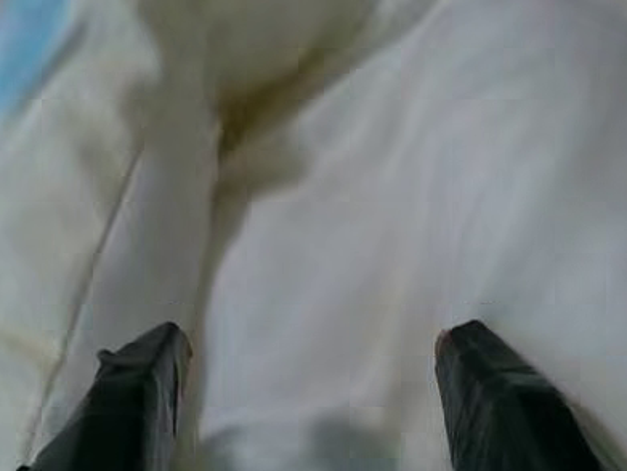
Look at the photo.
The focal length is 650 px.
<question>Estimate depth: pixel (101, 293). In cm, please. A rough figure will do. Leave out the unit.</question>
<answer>15</answer>
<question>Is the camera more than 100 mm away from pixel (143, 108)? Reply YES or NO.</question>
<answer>YES</answer>
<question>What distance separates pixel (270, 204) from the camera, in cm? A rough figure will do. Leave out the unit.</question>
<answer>22</answer>
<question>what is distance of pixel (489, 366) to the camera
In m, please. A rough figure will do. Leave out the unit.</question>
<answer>0.09</answer>
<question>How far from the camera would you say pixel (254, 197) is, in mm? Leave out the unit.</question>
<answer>220</answer>
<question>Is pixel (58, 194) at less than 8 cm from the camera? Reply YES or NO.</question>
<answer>NO</answer>
